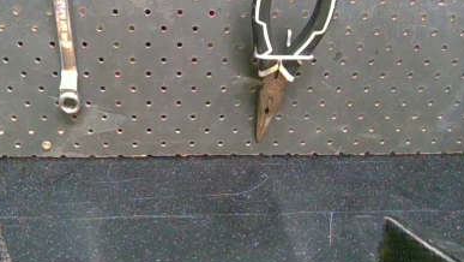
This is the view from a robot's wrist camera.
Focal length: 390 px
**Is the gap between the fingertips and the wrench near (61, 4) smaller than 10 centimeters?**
no

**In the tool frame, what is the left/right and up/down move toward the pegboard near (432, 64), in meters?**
0.203 meters to the right and 0.049 meters down

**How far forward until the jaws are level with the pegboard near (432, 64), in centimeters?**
26.2 centimeters

